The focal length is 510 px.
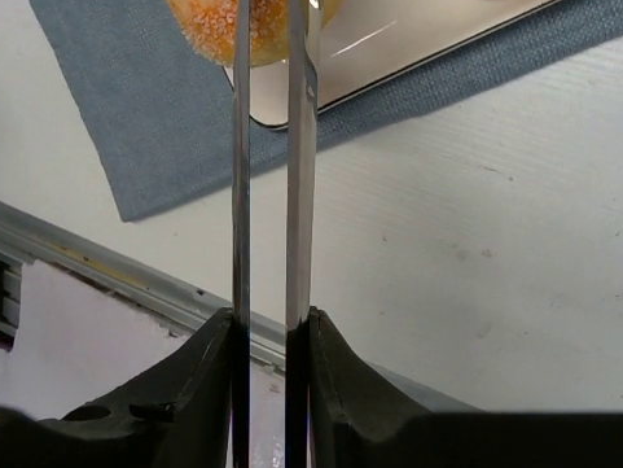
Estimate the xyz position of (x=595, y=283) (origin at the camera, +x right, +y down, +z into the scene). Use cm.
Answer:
(17.0, 3.0, 30.6)

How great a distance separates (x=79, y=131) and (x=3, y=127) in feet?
0.278

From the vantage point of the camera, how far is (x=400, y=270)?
0.344m

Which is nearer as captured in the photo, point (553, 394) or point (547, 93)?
point (547, 93)

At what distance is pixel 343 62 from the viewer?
30.6 cm

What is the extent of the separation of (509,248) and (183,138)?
0.235 meters

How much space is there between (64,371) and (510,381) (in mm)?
404

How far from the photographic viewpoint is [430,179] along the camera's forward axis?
323mm

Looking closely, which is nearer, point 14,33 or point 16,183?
point 14,33

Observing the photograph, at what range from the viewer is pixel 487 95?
30.1 centimetres

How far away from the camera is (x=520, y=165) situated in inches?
11.96

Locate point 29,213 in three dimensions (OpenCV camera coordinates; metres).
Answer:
(-0.253, -0.019, 0.445)

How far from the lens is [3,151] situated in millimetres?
436

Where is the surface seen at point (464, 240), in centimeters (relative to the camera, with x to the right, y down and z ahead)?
(9.7, 0.4, 32.5)

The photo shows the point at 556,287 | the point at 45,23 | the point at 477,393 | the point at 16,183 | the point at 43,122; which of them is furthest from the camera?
the point at 16,183

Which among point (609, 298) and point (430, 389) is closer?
point (609, 298)

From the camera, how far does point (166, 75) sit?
1.179 feet

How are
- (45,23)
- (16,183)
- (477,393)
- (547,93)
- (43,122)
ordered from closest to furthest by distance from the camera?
1. (547,93)
2. (477,393)
3. (45,23)
4. (43,122)
5. (16,183)

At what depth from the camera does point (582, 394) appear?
324 mm

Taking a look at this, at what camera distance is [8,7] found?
15.57 inches

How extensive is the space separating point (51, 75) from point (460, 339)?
1.203ft

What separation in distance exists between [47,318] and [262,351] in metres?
0.227

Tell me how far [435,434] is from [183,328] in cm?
40.6
